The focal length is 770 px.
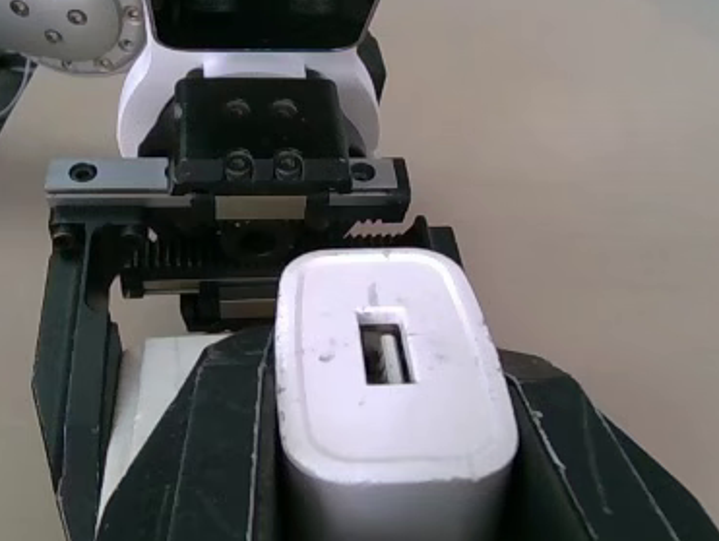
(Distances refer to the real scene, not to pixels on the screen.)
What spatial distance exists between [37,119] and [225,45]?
248mm

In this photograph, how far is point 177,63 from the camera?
0.573 feet

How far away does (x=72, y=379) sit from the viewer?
133mm

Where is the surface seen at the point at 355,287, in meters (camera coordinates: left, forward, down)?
(0.001, 0.088, 0.002)

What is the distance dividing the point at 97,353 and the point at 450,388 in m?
0.084

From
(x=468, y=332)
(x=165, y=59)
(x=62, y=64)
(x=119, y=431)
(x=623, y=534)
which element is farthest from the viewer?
(x=62, y=64)

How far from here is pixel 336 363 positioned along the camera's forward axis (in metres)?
0.078

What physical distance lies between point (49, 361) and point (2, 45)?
0.471 feet

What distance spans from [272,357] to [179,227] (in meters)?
0.089

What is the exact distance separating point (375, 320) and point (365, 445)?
1.8 centimetres

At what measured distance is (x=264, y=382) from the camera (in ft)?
0.254

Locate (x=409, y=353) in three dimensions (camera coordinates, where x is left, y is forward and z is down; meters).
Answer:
(-0.005, 0.080, 0.009)

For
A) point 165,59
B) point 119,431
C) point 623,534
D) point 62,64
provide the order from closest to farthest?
point 623,534, point 119,431, point 165,59, point 62,64

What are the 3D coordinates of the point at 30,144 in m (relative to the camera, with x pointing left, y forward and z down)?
(0.149, 0.338, -0.057)

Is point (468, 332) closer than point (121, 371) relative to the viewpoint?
Yes

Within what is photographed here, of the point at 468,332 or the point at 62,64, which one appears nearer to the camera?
the point at 468,332

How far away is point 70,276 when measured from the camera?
150 mm

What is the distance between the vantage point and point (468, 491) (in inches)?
2.73

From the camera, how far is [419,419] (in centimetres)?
7.2

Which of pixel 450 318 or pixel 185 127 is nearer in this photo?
pixel 450 318

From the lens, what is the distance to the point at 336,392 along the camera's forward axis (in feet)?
0.245

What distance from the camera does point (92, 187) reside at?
0.153 m
